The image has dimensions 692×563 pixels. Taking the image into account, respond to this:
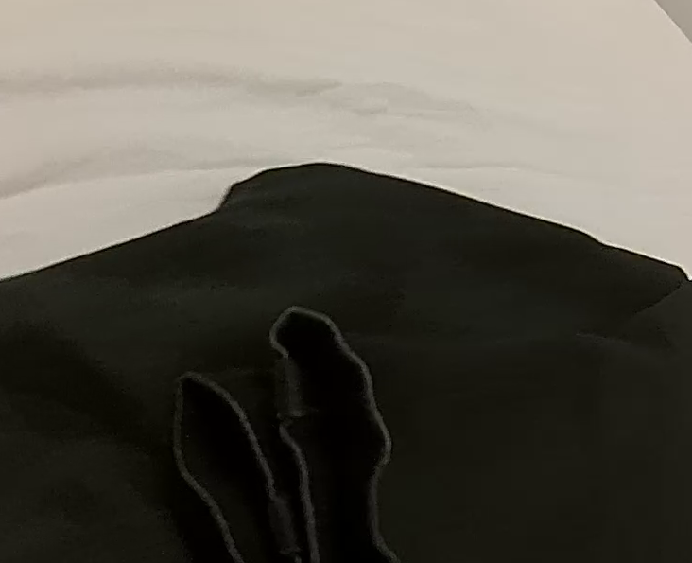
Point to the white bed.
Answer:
[45,15]

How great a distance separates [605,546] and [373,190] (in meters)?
0.123

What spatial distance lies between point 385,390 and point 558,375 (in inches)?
2.18

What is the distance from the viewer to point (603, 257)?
0.203 metres

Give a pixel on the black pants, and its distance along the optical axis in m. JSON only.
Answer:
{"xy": [519, 461], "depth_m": 0.141}

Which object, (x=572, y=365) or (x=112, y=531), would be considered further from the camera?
(x=572, y=365)

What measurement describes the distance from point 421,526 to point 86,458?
0.075m

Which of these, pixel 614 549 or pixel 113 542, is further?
pixel 614 549

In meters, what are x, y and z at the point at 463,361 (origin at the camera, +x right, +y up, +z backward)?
(0.030, -0.020, -0.147)

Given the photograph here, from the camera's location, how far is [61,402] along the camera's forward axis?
10.8 centimetres

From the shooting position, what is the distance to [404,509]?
0.409 feet

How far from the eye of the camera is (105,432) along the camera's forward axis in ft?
0.356

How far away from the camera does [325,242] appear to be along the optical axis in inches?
6.31

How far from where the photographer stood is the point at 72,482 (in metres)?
0.100

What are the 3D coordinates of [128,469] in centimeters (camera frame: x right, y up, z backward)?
(-4.3, -3.5, -10.5)

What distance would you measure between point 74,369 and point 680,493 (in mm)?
183

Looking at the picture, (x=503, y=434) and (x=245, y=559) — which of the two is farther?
(x=503, y=434)

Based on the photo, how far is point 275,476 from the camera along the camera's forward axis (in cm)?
10.8

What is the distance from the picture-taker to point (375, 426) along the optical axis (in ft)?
0.375
